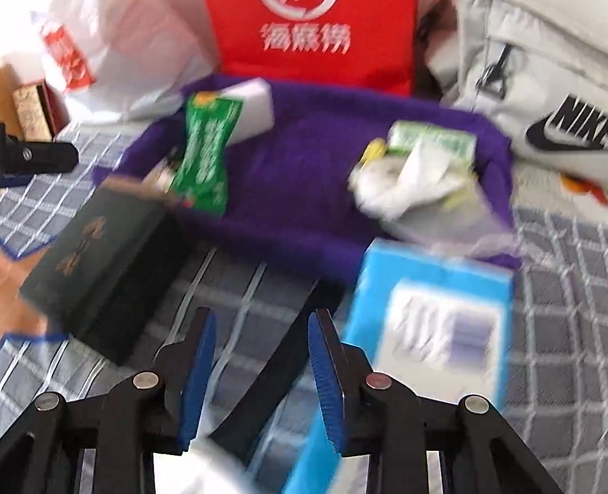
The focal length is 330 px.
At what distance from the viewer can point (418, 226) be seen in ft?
0.712

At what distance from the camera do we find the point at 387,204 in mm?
218

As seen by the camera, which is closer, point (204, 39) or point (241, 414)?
point (241, 414)

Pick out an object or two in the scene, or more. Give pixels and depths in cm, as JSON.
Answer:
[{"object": "booklet", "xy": [99, 260], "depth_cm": 17.7}, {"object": "light blue tissue pack", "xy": [428, 341], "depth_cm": 14.7}, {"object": "black strap", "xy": [282, 362], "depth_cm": 20.2}]

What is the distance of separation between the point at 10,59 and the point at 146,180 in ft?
2.475

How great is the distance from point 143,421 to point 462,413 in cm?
7.5

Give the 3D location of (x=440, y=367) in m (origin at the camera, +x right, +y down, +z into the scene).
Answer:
(0.065, 0.056, 0.139)

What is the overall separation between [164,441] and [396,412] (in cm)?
5.3

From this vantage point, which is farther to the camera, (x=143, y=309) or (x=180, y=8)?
(x=180, y=8)

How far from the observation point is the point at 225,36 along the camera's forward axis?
0.320 m

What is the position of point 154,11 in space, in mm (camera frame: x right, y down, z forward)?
(-163, -272, 283)

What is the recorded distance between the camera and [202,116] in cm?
28.0

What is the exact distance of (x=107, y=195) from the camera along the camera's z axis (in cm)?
21.2

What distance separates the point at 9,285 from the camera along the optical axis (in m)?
0.233

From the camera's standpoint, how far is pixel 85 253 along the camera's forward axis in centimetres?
18.0

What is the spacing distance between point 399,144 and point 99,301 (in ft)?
0.821

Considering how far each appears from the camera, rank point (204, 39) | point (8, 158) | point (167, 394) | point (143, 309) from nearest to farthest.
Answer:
point (167, 394), point (8, 158), point (143, 309), point (204, 39)

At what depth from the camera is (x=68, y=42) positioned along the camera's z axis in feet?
0.818
